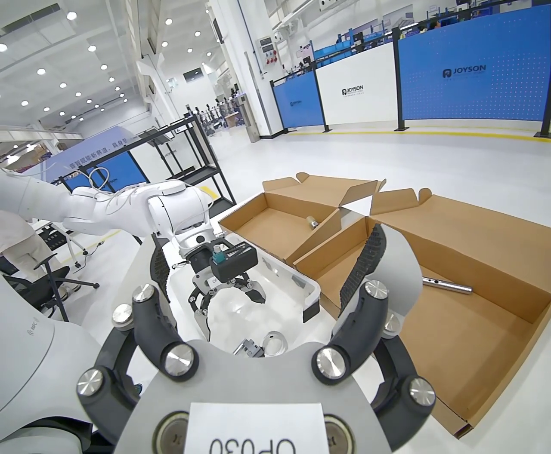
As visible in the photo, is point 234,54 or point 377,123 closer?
point 377,123

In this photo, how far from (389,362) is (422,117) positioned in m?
3.449

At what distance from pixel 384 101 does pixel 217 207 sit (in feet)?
9.155

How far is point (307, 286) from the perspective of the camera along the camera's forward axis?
0.372 m

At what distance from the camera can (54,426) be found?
30.0 centimetres

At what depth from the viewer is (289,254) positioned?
0.463 m

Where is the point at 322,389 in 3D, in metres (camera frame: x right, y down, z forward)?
(0.015, 0.044, 0.055)

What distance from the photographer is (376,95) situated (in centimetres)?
284.7

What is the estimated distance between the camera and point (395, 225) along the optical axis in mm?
438

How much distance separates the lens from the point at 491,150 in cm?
169.9

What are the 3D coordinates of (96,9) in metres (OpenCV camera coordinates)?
(-2.817, -3.577, 3.050)

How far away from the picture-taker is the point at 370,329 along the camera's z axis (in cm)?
6.6

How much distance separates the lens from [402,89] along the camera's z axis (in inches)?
100.52

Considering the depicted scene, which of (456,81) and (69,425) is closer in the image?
(69,425)

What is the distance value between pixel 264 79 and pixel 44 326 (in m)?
4.609

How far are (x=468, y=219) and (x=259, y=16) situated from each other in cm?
463.0

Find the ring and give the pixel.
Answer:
(276, 342)

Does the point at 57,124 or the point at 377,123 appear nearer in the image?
the point at 377,123
